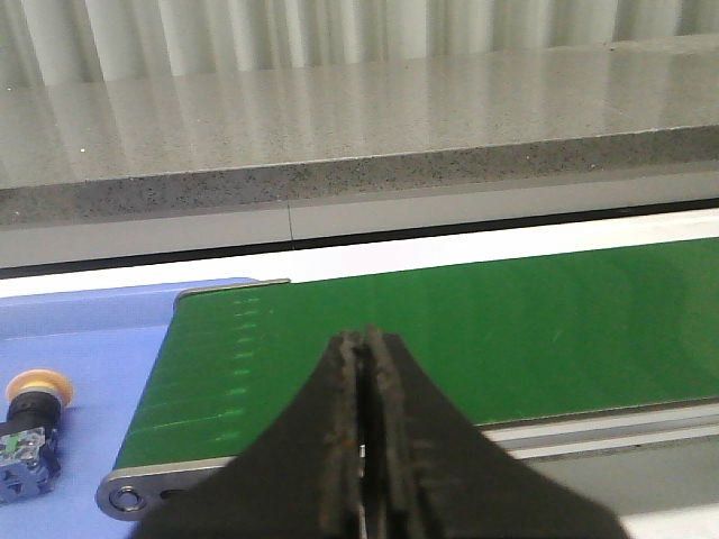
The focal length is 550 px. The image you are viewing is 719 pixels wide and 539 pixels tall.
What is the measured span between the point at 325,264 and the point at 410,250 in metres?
0.084

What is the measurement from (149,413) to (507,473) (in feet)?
0.789

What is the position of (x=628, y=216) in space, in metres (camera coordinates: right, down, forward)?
(0.280, -0.032, 0.582)

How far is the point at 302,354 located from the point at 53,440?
15.4 centimetres

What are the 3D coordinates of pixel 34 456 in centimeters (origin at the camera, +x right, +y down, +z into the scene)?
(-17.2, 11.1, 29.5)

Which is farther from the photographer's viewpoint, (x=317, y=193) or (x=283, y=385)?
(x=317, y=193)

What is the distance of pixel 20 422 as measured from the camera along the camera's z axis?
0.315 meters

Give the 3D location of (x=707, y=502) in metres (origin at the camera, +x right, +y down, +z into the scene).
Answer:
(0.176, 0.130, 0.283)

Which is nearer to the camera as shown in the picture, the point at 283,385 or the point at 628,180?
the point at 283,385

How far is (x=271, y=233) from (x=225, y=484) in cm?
49.7

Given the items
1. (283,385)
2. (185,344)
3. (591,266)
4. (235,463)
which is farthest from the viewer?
(591,266)

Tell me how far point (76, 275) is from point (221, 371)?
30.7 cm

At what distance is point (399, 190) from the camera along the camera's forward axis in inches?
21.25

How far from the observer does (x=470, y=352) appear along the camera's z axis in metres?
0.294

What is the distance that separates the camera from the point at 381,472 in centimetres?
9.0

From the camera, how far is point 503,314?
32.2 cm

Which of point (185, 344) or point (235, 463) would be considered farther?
point (185, 344)

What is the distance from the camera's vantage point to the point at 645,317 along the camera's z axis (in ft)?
1.025

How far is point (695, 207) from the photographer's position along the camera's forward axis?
1.921ft

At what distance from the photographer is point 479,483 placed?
6.0cm

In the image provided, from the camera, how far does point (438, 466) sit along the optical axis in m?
0.065

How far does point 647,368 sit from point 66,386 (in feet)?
1.108

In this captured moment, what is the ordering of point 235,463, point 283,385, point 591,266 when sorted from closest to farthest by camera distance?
point 235,463
point 283,385
point 591,266
